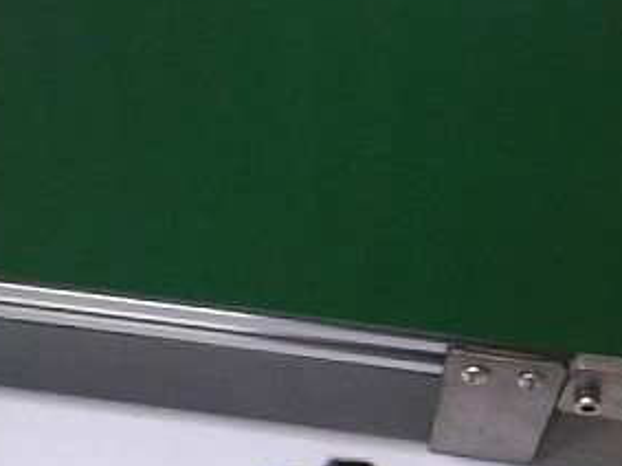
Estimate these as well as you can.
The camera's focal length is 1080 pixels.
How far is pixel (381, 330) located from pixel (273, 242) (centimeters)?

Approx. 4.2 cm

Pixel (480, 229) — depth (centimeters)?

Approx. 31.8 cm

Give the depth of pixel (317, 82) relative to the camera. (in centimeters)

Approx. 35.0 cm

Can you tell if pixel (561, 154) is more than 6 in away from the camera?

Yes

